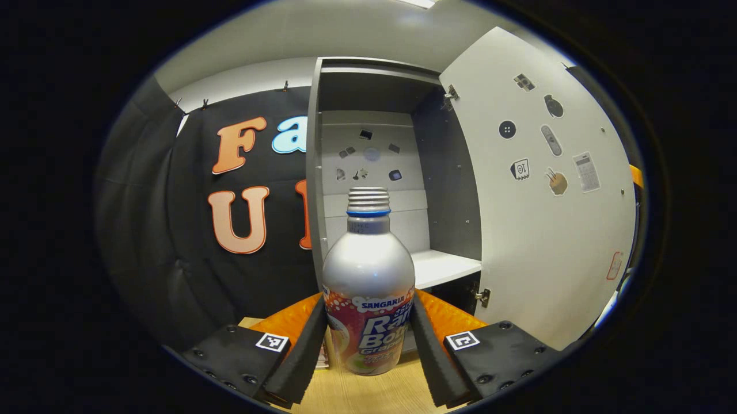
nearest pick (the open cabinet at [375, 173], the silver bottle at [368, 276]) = silver bottle
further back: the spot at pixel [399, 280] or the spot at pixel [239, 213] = spot at pixel [239, 213]
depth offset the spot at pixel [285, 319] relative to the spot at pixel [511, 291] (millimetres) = -152
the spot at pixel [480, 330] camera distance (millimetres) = 60
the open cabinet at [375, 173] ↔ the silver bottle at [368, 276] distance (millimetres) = 532
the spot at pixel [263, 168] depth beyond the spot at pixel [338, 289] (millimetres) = 532
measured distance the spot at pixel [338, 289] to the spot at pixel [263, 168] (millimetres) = 701
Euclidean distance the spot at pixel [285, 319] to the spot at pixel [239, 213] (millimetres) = 673
